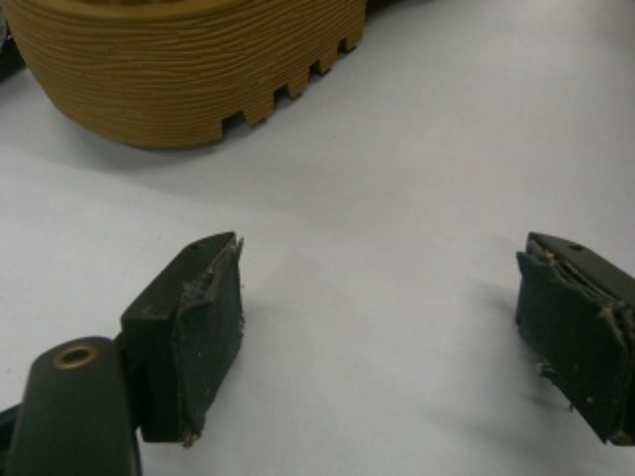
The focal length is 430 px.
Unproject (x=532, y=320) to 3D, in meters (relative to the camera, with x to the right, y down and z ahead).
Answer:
(0.042, 0.016, 0.082)

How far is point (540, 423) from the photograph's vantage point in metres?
0.09

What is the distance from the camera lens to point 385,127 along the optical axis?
5.58 inches

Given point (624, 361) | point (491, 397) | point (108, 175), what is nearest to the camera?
point (624, 361)

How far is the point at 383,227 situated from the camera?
120 millimetres

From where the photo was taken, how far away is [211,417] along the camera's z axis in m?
0.09

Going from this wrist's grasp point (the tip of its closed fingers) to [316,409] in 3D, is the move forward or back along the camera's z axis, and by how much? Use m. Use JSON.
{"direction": "back", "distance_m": 0.018}

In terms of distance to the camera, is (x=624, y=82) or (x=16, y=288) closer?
(x=16, y=288)

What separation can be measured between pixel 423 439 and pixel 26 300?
0.10 metres

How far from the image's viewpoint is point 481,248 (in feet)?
0.37

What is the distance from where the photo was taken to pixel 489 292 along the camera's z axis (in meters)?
0.11

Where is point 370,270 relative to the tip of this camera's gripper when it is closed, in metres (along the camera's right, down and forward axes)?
(-0.002, 0.002, 0.000)

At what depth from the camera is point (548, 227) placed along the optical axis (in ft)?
0.38

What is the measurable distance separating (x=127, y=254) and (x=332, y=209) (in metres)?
0.06

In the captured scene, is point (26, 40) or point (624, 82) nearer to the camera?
point (26, 40)

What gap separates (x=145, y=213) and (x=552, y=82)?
146 mm

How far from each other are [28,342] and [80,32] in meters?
0.08

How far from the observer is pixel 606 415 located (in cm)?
6.3

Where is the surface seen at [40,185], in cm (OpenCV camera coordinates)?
(-8.4, -1.6, 13.5)

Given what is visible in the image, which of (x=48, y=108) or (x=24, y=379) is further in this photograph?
(x=48, y=108)

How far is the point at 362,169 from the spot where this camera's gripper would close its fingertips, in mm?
34

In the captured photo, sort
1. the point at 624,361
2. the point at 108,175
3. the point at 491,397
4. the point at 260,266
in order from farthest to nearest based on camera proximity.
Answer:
1. the point at 108,175
2. the point at 260,266
3. the point at 491,397
4. the point at 624,361

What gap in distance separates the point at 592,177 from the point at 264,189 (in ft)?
0.33

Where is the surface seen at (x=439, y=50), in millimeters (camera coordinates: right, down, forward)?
(48, -73, 165)

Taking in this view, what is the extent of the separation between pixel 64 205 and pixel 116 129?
27 mm

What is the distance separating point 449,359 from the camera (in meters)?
0.10

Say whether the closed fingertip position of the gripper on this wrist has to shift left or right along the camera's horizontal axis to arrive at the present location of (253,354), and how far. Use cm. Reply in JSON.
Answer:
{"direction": "left", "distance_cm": 3.0}
